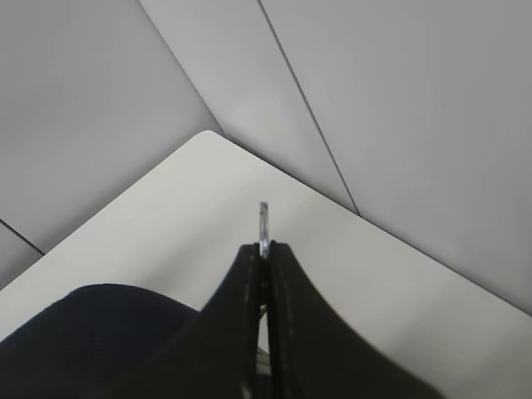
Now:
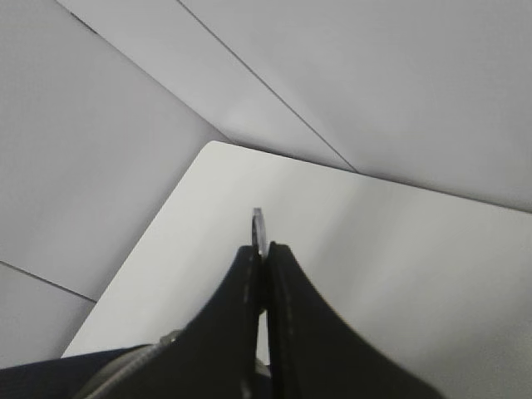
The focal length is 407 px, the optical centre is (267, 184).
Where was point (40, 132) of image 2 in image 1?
[41, 70]
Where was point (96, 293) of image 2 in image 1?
[47, 245]
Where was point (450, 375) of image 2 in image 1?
out of view
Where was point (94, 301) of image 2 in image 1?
[42, 253]
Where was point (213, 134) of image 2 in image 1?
[210, 123]
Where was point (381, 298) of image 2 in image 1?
hidden
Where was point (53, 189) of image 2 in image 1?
[36, 130]
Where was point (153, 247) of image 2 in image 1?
[122, 217]
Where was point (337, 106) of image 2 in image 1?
[374, 157]
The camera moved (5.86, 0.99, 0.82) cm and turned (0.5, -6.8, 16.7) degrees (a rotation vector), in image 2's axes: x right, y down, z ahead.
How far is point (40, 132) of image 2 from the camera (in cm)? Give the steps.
Same point in image 1: (41, 70)
Lens distortion: small
Corrected for the turn = (41, 70) rotated by (-0.5, 6.8, -16.7) degrees = (80, 139)
Shift in x = 80 - 40 = 40 px
Pixels from centre = 80 - 267 = -187 px
Depth = (focal length * move right - pixels from centre * move ahead) / shift = (407 * 5.86 - (-187) * 0.82) / 40 = (2385.02 - (-153.34)) / 40 = 2538.36 / 40 = 63.5 cm
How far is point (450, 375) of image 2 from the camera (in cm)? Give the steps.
Same point in image 1: out of view, so can't triangulate
Depth by eye: about 23.3 cm
